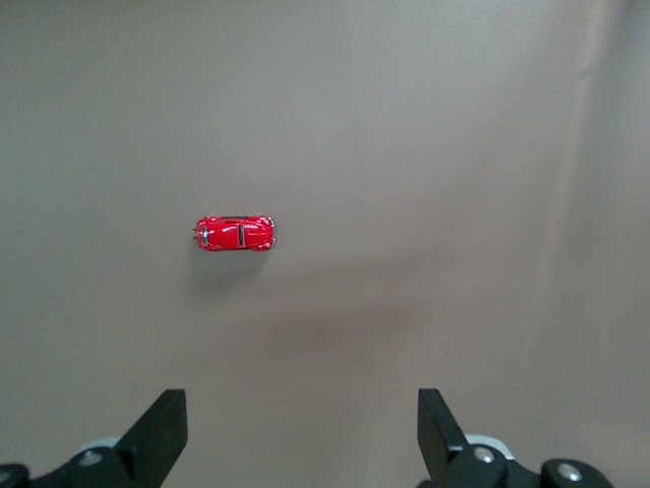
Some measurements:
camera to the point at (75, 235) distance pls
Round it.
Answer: About 55 centimeters.
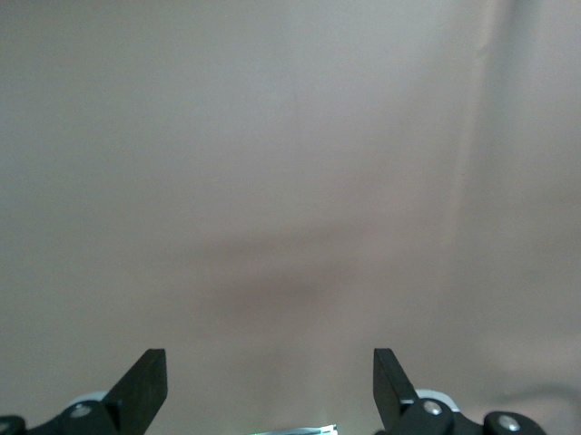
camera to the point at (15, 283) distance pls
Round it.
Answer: About 61 centimeters.
